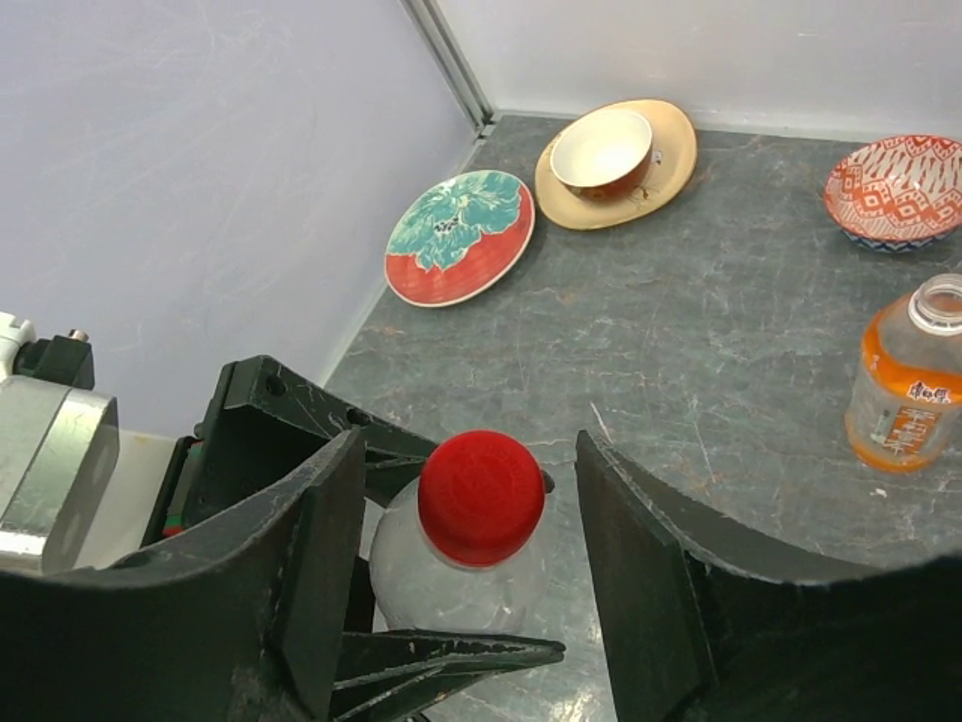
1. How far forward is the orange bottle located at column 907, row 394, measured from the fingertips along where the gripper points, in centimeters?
12.6 cm
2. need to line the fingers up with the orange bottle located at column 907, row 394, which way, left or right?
Right
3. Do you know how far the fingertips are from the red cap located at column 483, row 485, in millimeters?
15 mm
